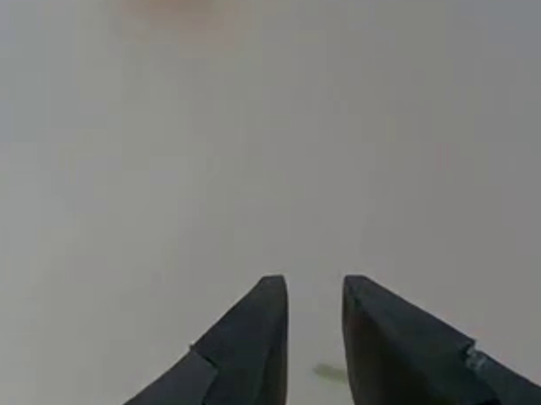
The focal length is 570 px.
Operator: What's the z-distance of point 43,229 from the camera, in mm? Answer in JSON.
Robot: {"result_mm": 332}
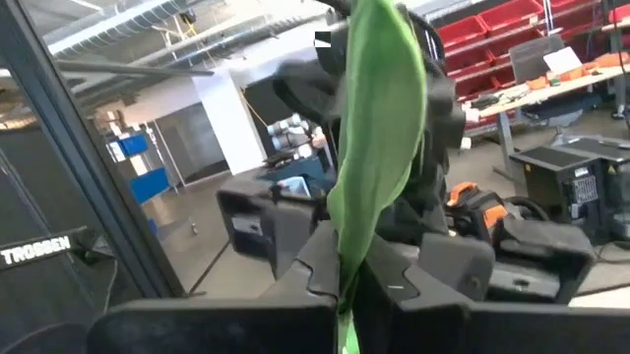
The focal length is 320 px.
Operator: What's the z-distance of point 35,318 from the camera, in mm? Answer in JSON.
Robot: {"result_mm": 1695}
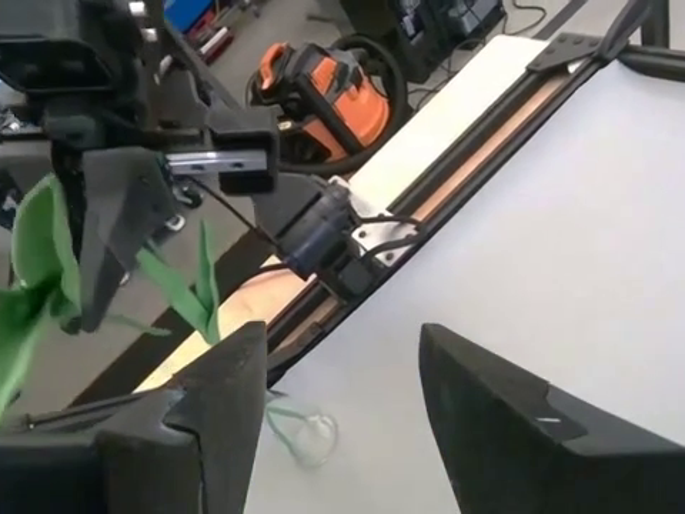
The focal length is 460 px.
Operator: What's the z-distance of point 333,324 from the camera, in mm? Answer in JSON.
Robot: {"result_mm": 506}
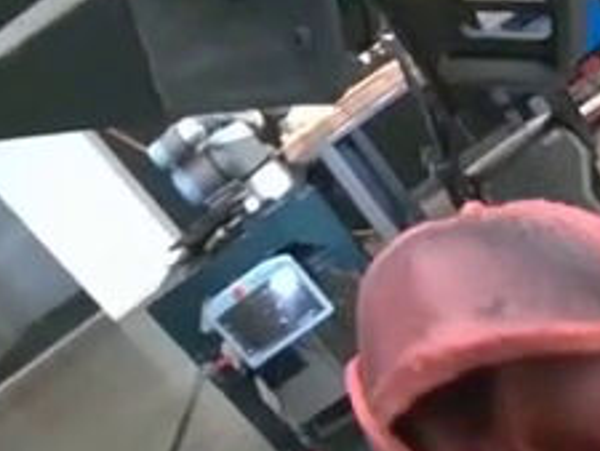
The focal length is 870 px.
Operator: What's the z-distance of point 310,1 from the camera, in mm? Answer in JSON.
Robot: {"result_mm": 179}
